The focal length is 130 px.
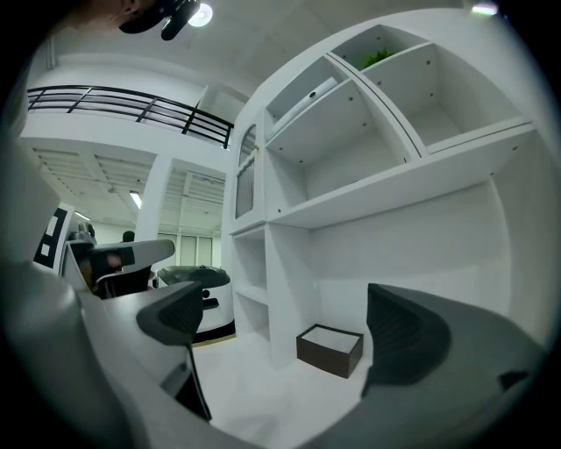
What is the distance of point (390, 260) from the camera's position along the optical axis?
33.3 cm

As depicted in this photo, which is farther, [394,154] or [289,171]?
[289,171]

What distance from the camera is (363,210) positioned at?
0.351 m

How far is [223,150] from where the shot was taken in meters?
1.820

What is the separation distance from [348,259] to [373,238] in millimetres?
116

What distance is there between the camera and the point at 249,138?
619mm

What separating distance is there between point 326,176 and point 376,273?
0.419m

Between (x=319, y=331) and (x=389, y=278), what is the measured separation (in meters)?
0.327

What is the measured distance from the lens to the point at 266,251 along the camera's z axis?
40.1cm

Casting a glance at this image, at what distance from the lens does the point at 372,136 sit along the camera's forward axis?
394 mm

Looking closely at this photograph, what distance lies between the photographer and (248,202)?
0.514 metres

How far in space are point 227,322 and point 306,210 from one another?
929 millimetres

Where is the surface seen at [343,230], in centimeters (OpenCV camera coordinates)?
(22.9, 3.1, 46.8)

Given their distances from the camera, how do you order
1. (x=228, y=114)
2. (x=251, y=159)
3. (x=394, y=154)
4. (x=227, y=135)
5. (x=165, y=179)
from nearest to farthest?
(x=394, y=154)
(x=251, y=159)
(x=165, y=179)
(x=227, y=135)
(x=228, y=114)

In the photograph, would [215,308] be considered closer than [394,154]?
No

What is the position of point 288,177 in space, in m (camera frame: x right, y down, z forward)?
(0.030, -0.188, 0.547)

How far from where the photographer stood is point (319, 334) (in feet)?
1.322

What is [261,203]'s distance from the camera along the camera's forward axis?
0.434 metres

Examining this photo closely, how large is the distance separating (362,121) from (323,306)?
71.8cm

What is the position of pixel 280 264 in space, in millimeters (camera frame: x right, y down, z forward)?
(-6, 136, 412)

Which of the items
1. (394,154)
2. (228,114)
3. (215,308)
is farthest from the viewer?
(228,114)

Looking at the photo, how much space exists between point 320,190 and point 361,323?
0.540 metres

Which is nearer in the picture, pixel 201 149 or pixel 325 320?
pixel 325 320
